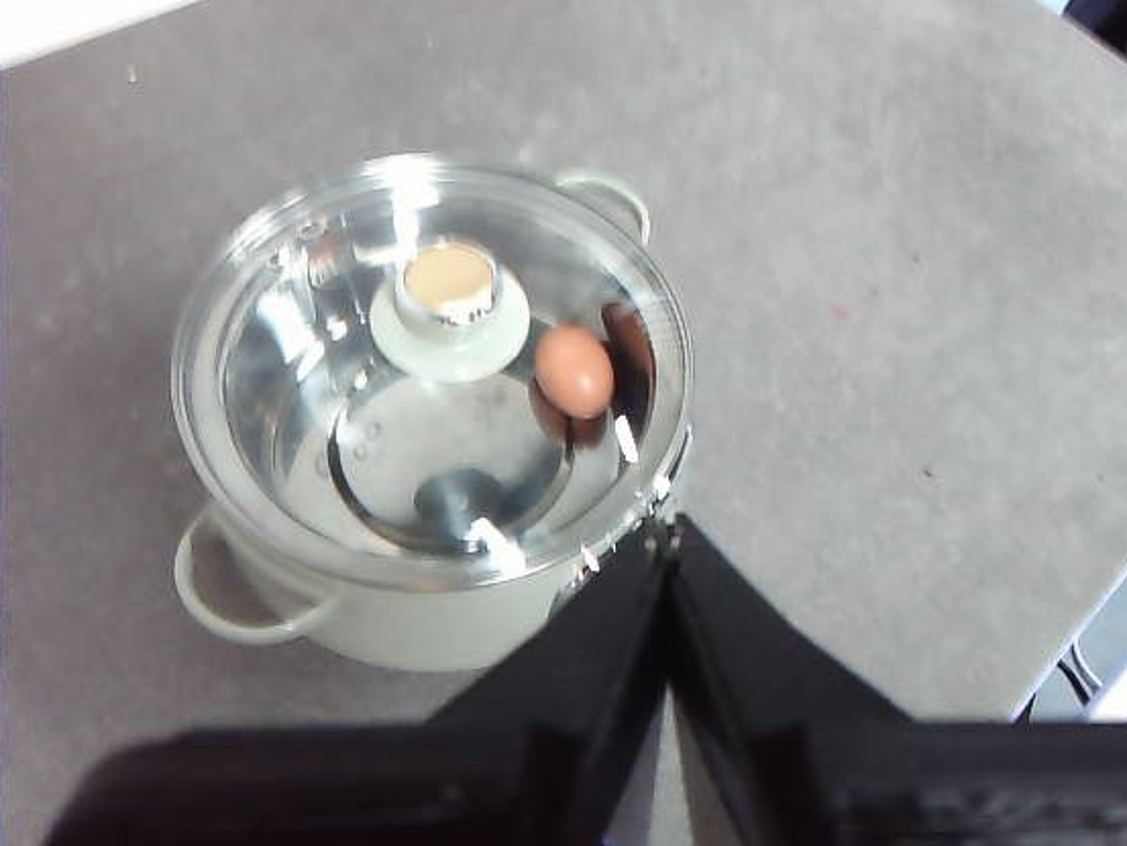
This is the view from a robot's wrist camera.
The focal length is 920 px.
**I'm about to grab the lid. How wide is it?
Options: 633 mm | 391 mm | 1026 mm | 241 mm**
241 mm

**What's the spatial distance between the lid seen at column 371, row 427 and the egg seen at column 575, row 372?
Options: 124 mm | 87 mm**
124 mm

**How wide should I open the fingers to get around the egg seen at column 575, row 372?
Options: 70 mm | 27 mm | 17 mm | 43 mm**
43 mm

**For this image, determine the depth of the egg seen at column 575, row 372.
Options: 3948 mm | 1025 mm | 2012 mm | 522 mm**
522 mm

